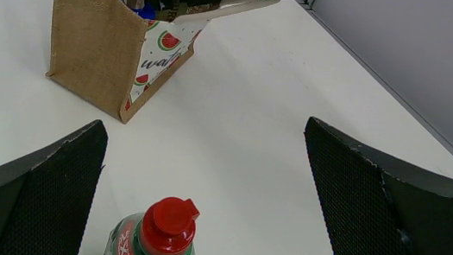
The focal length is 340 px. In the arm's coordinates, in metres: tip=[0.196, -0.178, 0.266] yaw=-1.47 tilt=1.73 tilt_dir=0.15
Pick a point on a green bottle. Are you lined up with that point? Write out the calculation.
Green bottle: at (150, 253)
Going straight down, the gripper lands at: (175, 198)
Gap right in the picture ≈ -0.008 m
Gap up in the picture ≈ -0.022 m
Picture right, in the arm's axes = (cos(yaw), sin(yaw)) = (cos(-1.47), sin(-1.47)) = (0.101, -0.995)
Picture up, in the arm's axes = (-sin(yaw), cos(yaw)) = (0.995, 0.101)
Move = gap right · picture right + gap up · picture up = -0.008 · (0.101, -0.995) + (-0.022) · (0.995, 0.101) = (-0.023, 0.006) m
Target = tip + move = (0.196, -0.178) + (-0.023, 0.006) = (0.173, -0.172) m
Length of the move = √((-0.023)² + 0.006²) = 0.024 m
Lined up (within 0.02 m)? 0.024 ≥ 0.02, so no
